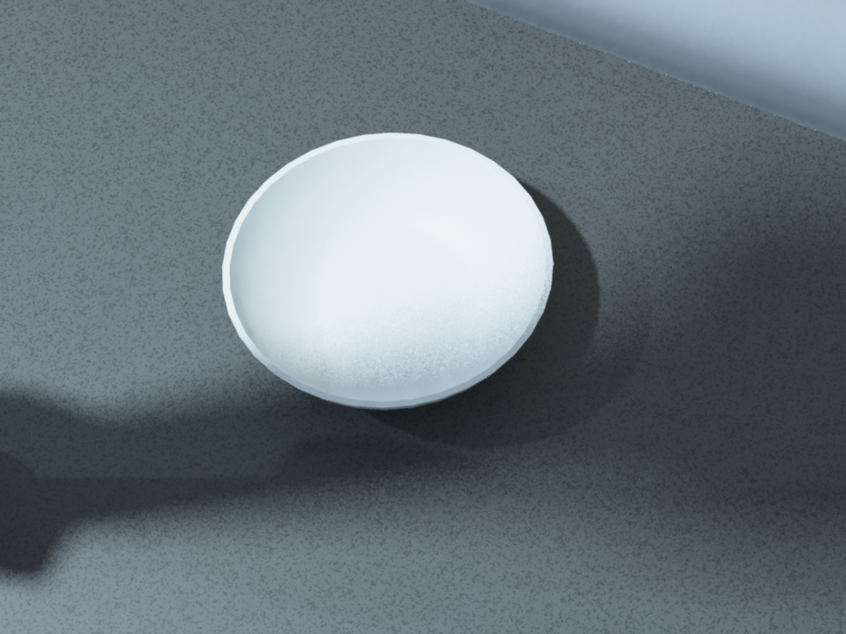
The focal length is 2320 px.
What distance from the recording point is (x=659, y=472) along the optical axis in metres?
0.996

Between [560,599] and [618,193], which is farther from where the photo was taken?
[618,193]

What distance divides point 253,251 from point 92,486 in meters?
0.128

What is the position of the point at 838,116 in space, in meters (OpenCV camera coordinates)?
(0.098, -0.047, 0.546)

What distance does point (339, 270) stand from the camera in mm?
1055

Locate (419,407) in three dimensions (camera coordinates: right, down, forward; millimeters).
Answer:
(-2, 40, 1019)

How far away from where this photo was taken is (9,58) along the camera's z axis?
3.729ft

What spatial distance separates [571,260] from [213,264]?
0.164 meters

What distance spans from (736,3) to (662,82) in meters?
0.577

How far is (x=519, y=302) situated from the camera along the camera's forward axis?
1.024m

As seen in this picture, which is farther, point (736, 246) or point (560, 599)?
point (736, 246)

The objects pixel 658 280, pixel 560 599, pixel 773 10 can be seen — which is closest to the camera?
pixel 773 10

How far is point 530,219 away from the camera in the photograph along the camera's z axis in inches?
40.58

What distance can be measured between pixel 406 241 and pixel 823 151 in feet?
0.659

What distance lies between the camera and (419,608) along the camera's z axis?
96.6 centimetres

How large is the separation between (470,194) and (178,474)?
185mm

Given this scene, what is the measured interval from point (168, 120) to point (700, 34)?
1.975ft

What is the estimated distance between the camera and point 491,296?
103.9 centimetres

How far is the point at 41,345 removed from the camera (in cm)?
104.5

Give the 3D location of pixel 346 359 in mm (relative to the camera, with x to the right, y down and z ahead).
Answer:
(-34, 19, 1029)

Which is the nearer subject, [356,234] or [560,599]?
[560,599]

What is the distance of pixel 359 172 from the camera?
106.2 cm

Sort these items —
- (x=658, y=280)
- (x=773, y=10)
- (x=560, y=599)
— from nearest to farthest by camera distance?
1. (x=773, y=10)
2. (x=560, y=599)
3. (x=658, y=280)
